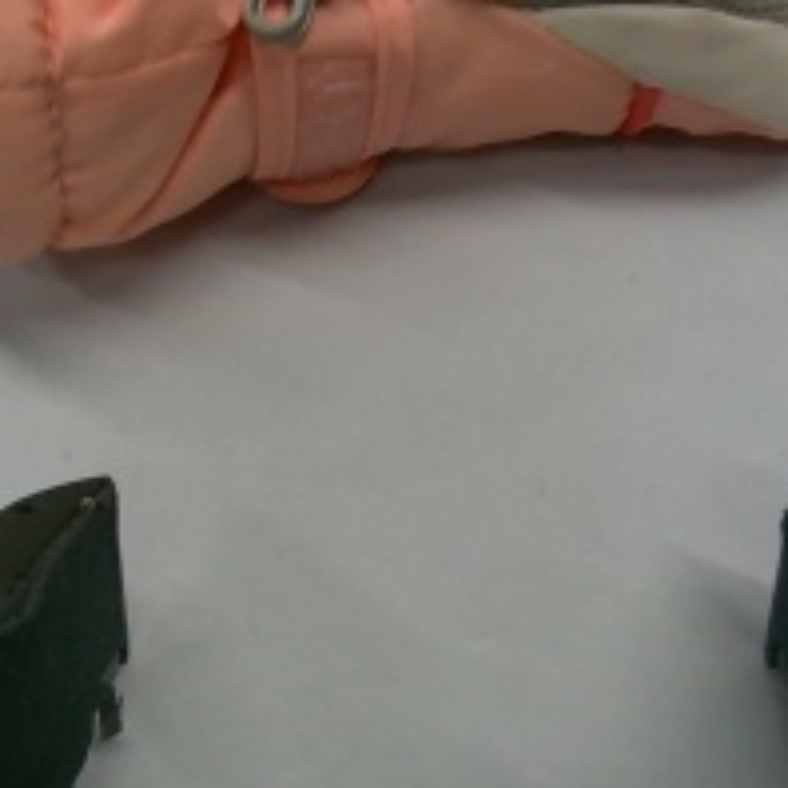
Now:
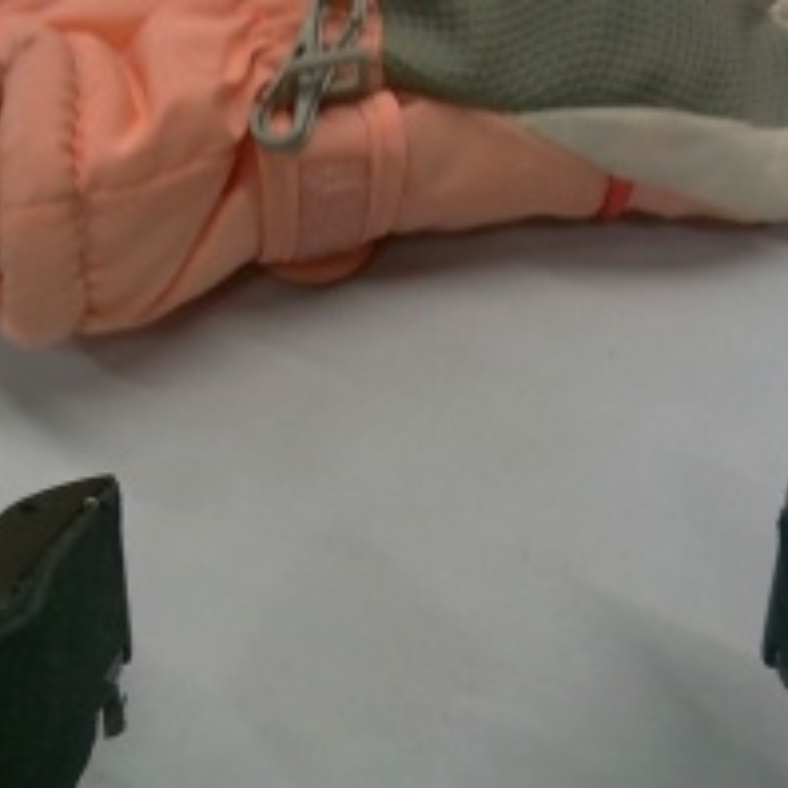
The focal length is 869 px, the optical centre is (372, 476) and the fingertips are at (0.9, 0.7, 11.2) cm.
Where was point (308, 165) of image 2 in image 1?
[307, 61]
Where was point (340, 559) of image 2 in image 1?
[343, 497]
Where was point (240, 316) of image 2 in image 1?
[232, 238]
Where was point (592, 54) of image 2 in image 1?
out of view
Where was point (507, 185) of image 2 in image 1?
[523, 92]
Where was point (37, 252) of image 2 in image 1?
[6, 146]
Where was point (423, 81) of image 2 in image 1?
out of view
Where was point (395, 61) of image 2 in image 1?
out of view
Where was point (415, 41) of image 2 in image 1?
out of view
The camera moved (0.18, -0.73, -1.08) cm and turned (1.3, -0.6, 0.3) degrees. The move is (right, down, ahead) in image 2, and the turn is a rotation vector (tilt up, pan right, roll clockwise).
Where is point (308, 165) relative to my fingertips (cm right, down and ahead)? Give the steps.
Match in image 1: (307, 61)
Lens distortion: small
Without the rotation = (307, 61) rotated by (-1.3, 0.6, -0.3) degrees = (315, 86)
Disparity in y = 86 - 165 = -79 px
Pixels from centre = 86 - 476 = -390 px
Depth = (focal length * move down - pixels from centre * move ahead) / disparity = (869 * (-0.73) - (-390) * (-1.08)) / (-79) = (-634.37 - 421.2) / (-79) = -1055.57 / (-79) = 13.4 cm
Right of the camera = (x - centre x) * depth / focal length = (308 - 372) * 13.4 / 869 = -1.0 cm
Down from the camera = (y - centre y) * depth / focal length = (165 - 476) * 13.4 / 869 = -4.8 cm
Offset = (right, down, depth) - fingertips = (-1.0, -4.8, 13.4) - (0.9, 0.7, 11.2) = (-1.9, -5.5, 2.2) cm
Is that point where the fingertips would close? no
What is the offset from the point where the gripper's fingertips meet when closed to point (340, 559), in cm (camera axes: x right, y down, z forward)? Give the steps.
Match in image 1: (343, 497)
Lens distortion: small
Without the rotation = (343, 497) rotated by (-1.3, 0.6, -0.3) degrees = (352, 517)
Disparity in y = 517 - 559 = -42 px
Pixels from centre = 517 - 476 = 41 px
Depth = (focal length * move down - pixels from centre * move ahead) / disparity = (869 * (-0.73) - 41 * (-1.08)) / (-42) = (-634.37 - (-44.28)) / (-42) = -590.09 / (-42) = 14.0 cm
Right of the camera = (x - centre x) * depth / focal length = (340 - 372) * 14.0 / 869 = -0.5 cm
Down from the camera = (y - centre y) * depth / focal length = (559 - 476) * 14.0 / 869 = 1.3 cm
Offset = (right, down, depth) - fingertips = (-0.5, 1.3, 14.0) - (0.9, 0.7, 11.2) = (-1.4, 0.6, 2.8) cm
Is that point where the fingertips would close? no
